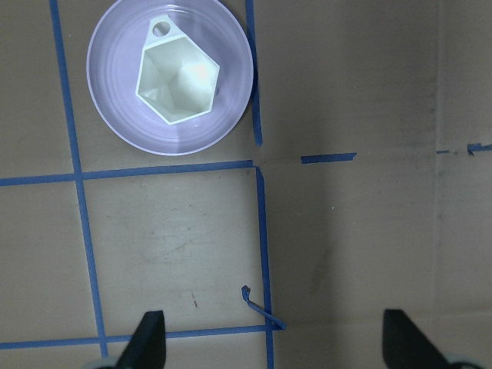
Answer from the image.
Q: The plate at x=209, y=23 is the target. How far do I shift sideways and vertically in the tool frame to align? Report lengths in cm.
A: Left by 6.0 cm, then up by 22.6 cm
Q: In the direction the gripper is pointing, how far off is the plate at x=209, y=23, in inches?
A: 11.8 in
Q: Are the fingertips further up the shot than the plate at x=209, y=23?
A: No
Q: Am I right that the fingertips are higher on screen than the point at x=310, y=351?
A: Yes
